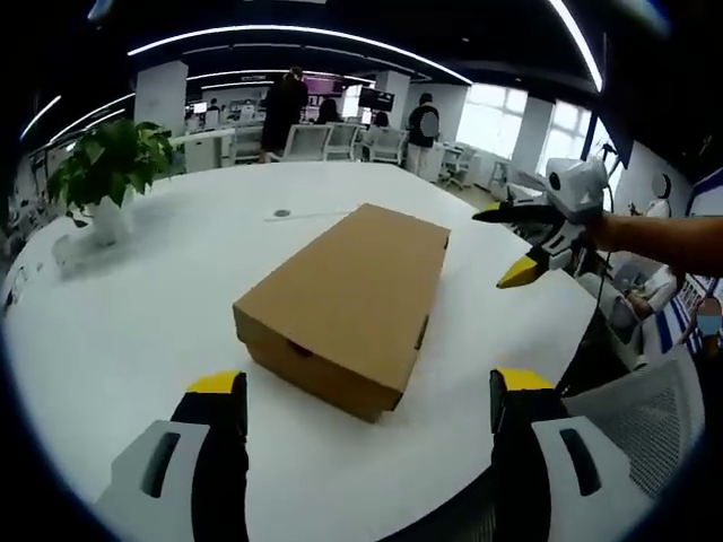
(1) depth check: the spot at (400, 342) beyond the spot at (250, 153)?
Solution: no
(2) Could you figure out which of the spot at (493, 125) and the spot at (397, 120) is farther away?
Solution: the spot at (397, 120)
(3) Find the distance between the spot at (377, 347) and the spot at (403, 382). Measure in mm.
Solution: 34mm
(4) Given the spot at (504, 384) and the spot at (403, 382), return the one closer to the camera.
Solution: the spot at (504, 384)
